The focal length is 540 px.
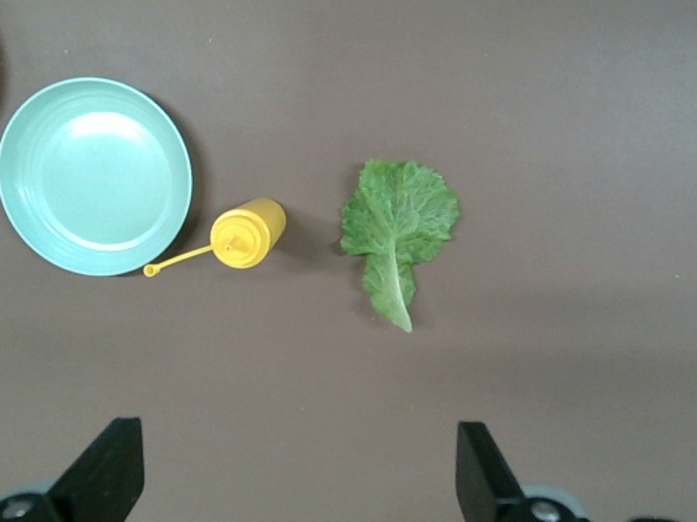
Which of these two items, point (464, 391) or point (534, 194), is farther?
point (464, 391)

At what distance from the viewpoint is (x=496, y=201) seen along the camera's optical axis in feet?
1.822

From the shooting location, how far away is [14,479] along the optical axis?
62.0 centimetres

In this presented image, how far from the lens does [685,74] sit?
529mm

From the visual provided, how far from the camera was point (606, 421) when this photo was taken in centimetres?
59.9

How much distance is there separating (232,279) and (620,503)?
503 mm

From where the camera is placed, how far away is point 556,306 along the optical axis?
1.887 feet

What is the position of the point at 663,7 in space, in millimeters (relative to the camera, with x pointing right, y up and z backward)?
(309, 250, -517)

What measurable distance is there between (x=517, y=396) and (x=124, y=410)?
0.438 m

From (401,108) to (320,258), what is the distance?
0.574ft

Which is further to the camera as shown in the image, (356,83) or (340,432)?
(340,432)

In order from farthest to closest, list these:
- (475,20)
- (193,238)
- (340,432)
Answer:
(340,432) > (193,238) > (475,20)

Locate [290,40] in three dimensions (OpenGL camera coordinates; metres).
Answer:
(-0.058, 0.221, -0.527)

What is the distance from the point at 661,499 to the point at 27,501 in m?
0.692

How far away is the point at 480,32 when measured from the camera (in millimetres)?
523

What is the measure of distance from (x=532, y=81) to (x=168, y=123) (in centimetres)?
36.6

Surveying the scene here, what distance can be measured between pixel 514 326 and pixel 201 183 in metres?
0.365

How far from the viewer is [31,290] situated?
577 millimetres

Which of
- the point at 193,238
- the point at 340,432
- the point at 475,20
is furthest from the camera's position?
the point at 340,432

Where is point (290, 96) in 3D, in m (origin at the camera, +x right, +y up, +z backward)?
(-0.059, 0.168, -0.537)

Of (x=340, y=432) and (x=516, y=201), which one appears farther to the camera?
(x=340, y=432)

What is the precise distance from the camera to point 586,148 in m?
0.544

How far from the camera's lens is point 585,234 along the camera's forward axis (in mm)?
560
